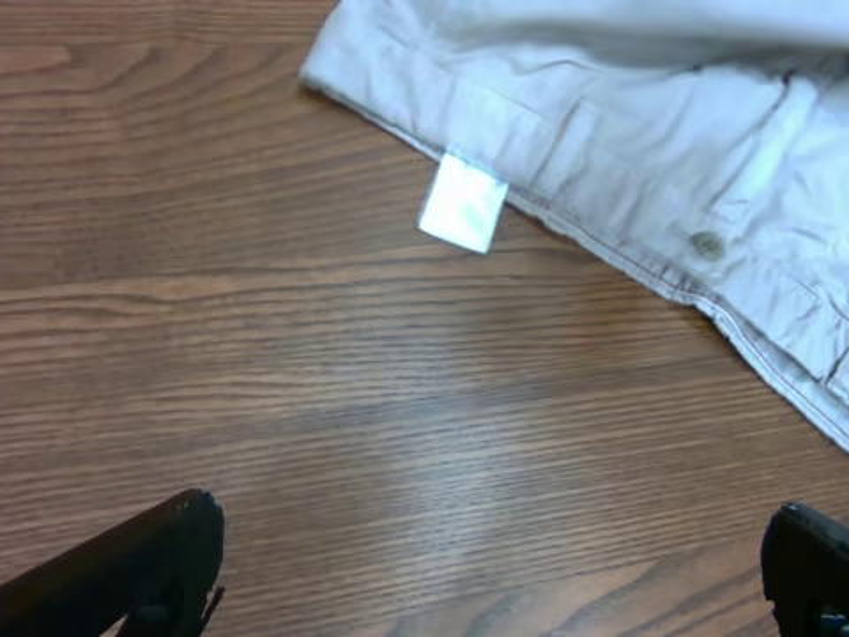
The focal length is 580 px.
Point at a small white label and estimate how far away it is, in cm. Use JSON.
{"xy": [469, 193], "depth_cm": 29.6}
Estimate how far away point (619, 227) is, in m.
0.308
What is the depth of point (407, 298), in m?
0.275
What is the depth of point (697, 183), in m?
0.312
